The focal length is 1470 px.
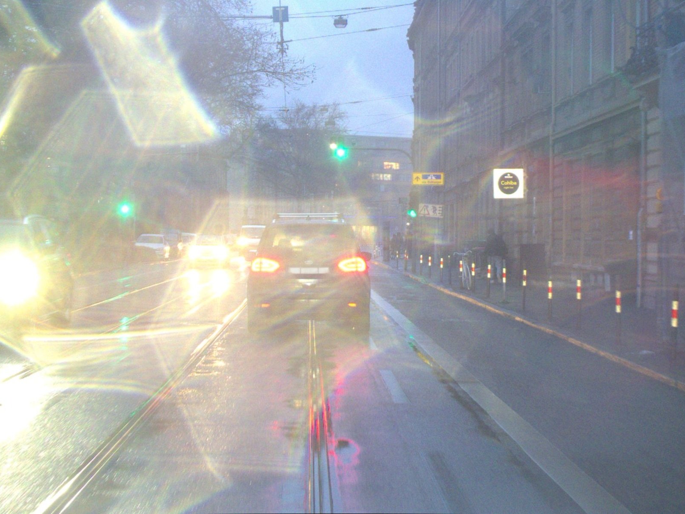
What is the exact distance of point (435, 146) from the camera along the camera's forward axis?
61694mm

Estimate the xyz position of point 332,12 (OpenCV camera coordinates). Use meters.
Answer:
(-0.20, -4.66, 28.07)

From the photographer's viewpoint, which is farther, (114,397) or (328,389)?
(328,389)

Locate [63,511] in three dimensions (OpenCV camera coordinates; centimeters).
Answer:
(-152, 137, 795)

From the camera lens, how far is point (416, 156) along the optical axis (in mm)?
61729

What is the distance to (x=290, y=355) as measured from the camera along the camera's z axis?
2095 centimetres

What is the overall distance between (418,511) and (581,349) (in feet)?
40.7

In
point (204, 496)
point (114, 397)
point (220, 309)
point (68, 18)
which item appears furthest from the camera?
point (68, 18)

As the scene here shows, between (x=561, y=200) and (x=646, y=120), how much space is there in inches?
513

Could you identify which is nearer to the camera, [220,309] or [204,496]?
[204,496]

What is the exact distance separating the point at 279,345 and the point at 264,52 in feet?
29.5

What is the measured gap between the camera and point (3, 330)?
19345 millimetres

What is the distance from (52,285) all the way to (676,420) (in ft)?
30.4

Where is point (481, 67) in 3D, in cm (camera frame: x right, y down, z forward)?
(582, -785, 6128)

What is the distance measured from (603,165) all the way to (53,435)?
2737 centimetres

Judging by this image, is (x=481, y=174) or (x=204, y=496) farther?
(x=481, y=174)

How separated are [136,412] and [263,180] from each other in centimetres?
1622

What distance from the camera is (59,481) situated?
29.0 feet

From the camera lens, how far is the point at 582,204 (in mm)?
38955

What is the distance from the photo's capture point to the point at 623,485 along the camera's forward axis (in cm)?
889

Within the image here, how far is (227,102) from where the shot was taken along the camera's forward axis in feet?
92.6

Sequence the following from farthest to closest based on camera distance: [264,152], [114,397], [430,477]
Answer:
1. [264,152]
2. [114,397]
3. [430,477]

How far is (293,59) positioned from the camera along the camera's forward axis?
1112 inches
